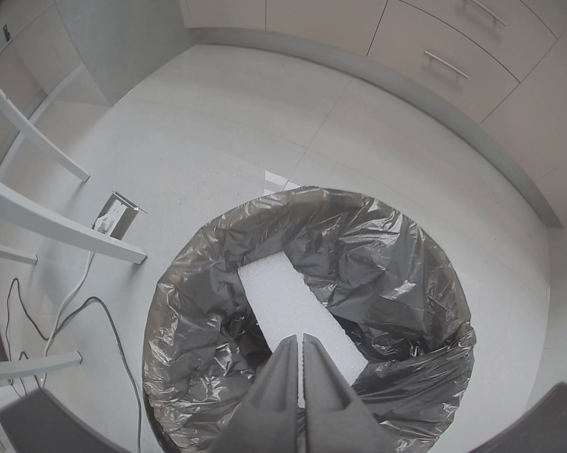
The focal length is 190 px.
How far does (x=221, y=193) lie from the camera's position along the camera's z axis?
15.65 inches

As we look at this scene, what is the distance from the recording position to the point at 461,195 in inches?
17.08

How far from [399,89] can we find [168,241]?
0.863m

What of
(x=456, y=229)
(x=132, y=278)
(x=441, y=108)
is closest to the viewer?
(x=132, y=278)

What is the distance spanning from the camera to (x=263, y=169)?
421mm

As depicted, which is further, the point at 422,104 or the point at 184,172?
the point at 422,104

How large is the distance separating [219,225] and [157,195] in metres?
0.390

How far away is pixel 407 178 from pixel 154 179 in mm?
640

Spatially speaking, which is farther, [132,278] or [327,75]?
[327,75]

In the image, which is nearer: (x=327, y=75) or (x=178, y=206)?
(x=178, y=206)

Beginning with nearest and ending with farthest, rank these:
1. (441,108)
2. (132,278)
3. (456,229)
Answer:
(132,278) → (456,229) → (441,108)

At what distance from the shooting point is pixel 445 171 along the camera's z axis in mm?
459

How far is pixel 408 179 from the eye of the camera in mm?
435

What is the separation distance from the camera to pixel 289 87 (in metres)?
0.537

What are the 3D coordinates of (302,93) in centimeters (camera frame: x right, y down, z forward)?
(5.3, -41.5, 52.5)

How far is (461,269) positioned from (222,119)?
75.3 cm

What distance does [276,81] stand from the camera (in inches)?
21.51

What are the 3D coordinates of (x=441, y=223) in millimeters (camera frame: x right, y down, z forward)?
(411, -15, 398)

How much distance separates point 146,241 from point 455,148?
97.9 centimetres

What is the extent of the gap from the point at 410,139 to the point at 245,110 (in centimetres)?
50.2

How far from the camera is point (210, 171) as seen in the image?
1.367 feet

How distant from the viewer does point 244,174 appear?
41.5cm

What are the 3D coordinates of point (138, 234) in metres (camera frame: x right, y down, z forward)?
(-0.321, 0.013, 0.360)
